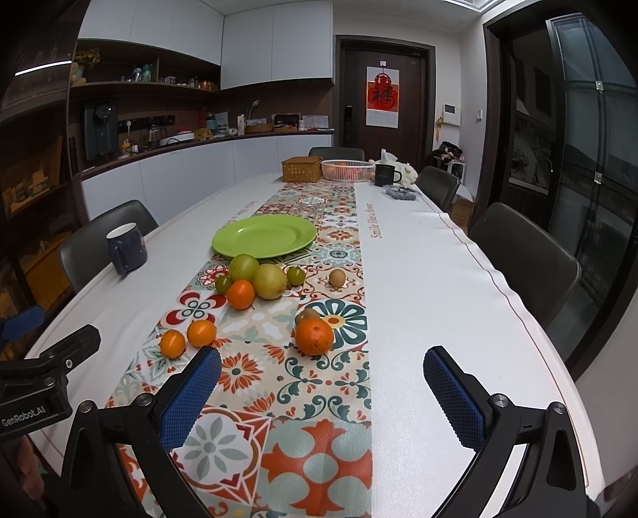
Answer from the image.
Q: I'm about to grab the orange. How wide is it?
A: 1.6 inches
Q: Guess how far the dark blue mug is from the lens.
A: 15.0 inches
Q: depth from camera for the orange
A: 9.7 inches
Q: Could you work out the distance between the empty green plate near x=265, y=236 and the brown kiwi near x=307, y=315?
A: 11.4 inches
Q: The brown kiwi vs the empty green plate, which is nearer the lens?
A: The brown kiwi
